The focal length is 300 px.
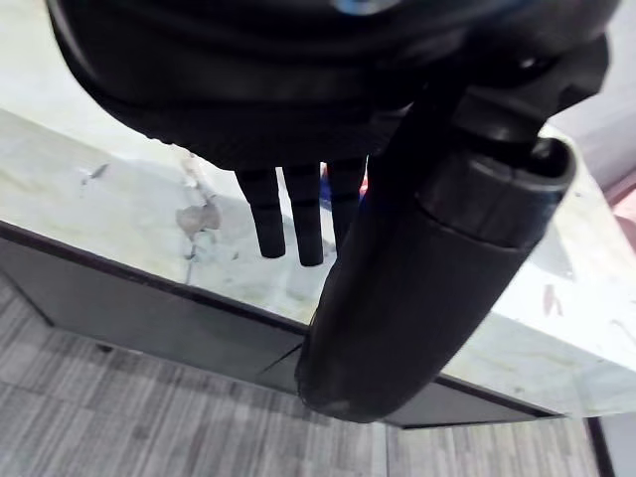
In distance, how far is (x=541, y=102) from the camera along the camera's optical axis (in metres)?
0.046

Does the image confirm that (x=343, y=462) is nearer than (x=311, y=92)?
No

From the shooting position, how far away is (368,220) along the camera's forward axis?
64 mm

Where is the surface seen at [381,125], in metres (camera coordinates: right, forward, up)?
(0.011, 0.066, 0.027)

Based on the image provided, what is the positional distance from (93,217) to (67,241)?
7.6 centimetres

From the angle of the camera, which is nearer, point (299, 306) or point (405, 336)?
point (405, 336)

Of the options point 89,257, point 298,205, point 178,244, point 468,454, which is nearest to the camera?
point 298,205

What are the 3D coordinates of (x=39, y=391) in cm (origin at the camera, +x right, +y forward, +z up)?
(-67.0, 68.4, -32.2)

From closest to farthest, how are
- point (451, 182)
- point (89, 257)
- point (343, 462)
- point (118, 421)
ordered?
1. point (451, 182)
2. point (89, 257)
3. point (118, 421)
4. point (343, 462)

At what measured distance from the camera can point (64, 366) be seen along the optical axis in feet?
2.382

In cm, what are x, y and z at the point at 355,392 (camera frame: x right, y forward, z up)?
(0.6, 7.9, -3.7)

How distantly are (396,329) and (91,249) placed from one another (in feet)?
1.067

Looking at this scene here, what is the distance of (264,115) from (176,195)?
0.580ft

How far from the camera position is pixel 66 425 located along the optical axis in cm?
67.2

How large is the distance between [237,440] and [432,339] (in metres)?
0.913

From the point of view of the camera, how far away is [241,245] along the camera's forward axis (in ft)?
0.749

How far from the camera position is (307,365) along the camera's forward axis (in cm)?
8.7

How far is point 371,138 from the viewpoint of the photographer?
7.0 cm

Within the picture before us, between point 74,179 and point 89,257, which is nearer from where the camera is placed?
point 74,179

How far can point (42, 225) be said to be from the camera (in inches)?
10.63

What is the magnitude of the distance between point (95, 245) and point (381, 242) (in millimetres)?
313

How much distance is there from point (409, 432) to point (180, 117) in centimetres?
117.0

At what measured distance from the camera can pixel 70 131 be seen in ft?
0.674
